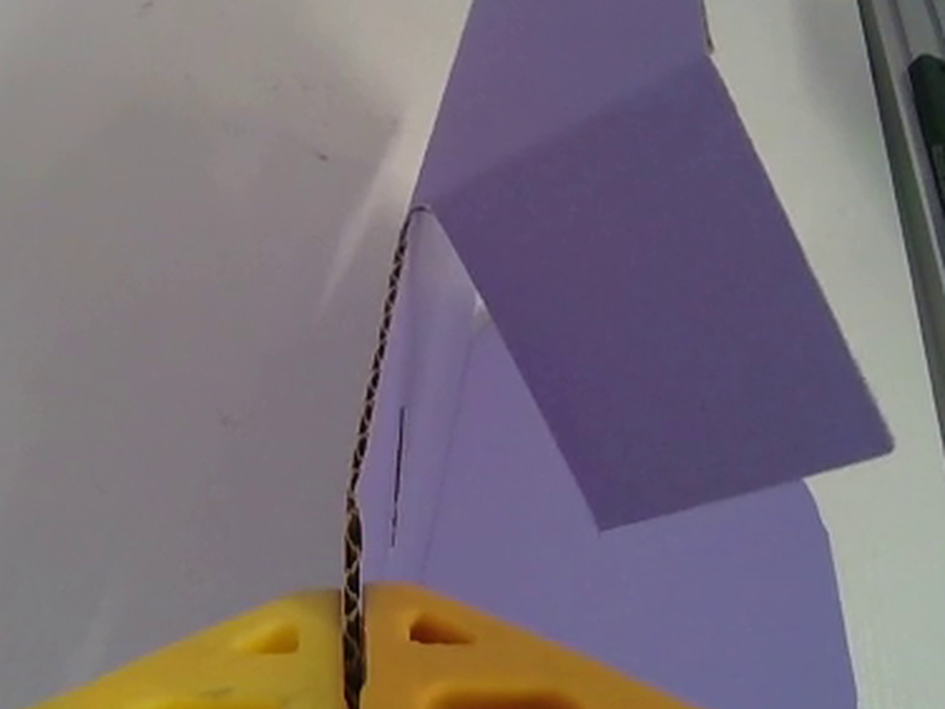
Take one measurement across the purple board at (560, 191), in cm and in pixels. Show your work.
Actual span ~ 4.1 cm
Endpoints: (445, 233), (741, 126)
Apparent span = sqrt((741 - 445)**2 + (233 - 126)**2) = 315 px
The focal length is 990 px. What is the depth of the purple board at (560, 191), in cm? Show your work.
Distance from the camera = focal length * actual span / apparent span = 990 * 4.1 / 315 = 12.9 cm
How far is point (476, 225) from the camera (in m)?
0.139
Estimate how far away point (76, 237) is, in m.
0.313
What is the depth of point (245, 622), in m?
0.082
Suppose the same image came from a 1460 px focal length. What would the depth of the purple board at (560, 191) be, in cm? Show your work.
Distance from the camera = focal length * actual span / apparent span = 1460 * 4.1 / 315 = 19.0 cm
